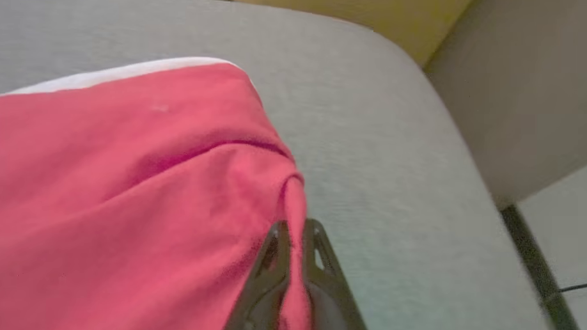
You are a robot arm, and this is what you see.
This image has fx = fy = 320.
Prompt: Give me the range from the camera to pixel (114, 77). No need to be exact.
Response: about 7 in

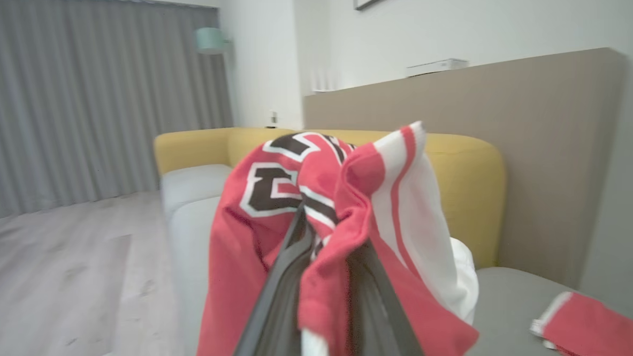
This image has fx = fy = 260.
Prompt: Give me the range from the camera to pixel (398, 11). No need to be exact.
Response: about 54 in

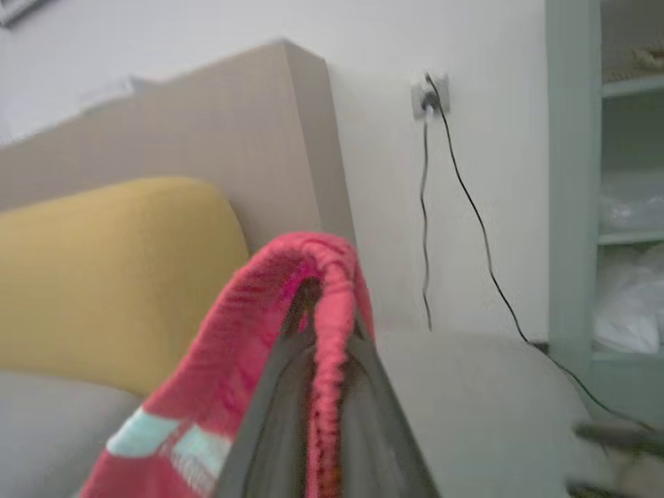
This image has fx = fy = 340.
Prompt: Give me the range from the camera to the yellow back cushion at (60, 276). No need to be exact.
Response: about 24 in

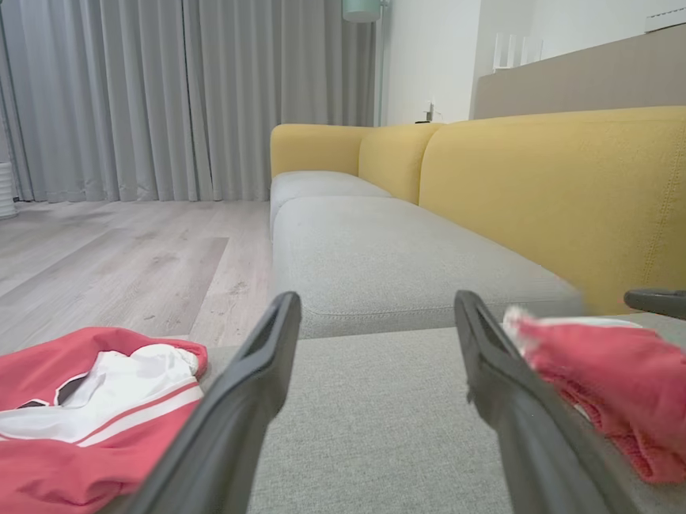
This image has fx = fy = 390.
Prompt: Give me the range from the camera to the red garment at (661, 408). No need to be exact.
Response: about 9 in

